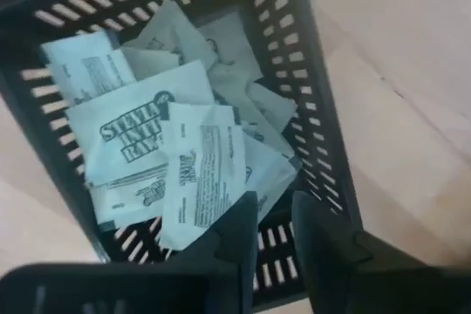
[request] Find the offset of the black slotted bin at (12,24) from the fingertip point, expressed in the gripper frame.
[reply] Left by 0.093 metres / up by 0.064 metres / forward by 0.013 metres.
